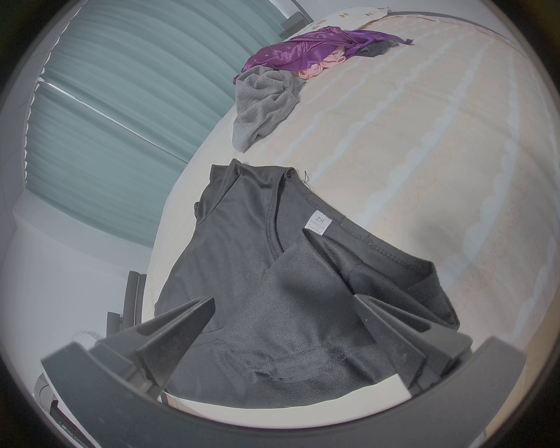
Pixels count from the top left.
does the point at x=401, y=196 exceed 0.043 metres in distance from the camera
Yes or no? yes
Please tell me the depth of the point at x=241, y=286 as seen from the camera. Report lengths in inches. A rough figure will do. roughly 7 inches
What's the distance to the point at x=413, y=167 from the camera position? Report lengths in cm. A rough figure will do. roughly 10 centimetres
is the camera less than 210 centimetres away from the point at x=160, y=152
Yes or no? yes
